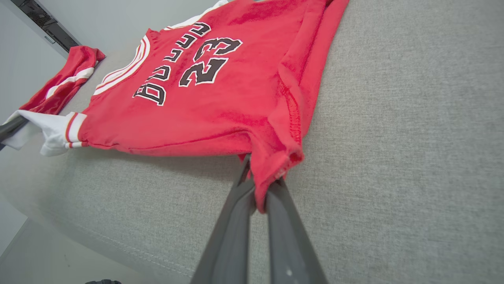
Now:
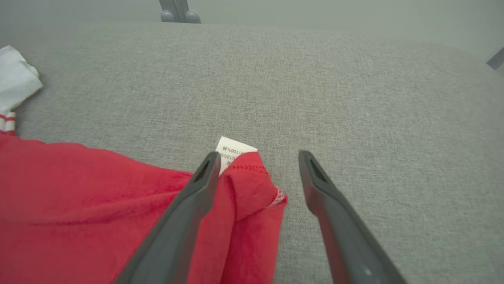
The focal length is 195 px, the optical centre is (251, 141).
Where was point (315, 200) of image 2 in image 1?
on the gripper
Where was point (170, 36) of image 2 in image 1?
out of view
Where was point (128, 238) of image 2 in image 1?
[274, 60]
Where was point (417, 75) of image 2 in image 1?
out of view
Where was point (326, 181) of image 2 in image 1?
on the gripper
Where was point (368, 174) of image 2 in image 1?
[428, 15]
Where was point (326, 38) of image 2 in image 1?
out of view
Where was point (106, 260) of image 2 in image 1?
[265, 67]
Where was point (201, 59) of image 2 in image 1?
out of view
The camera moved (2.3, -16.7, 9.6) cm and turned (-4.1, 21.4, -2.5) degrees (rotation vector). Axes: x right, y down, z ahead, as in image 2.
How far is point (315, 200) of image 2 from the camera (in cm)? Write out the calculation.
In image 1: it moves with the camera, so can't triangulate
Estimated depth ≈ 8.5 cm
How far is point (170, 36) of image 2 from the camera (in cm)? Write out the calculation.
In image 1: out of view, so can't triangulate
Estimated depth ≈ 23.9 cm
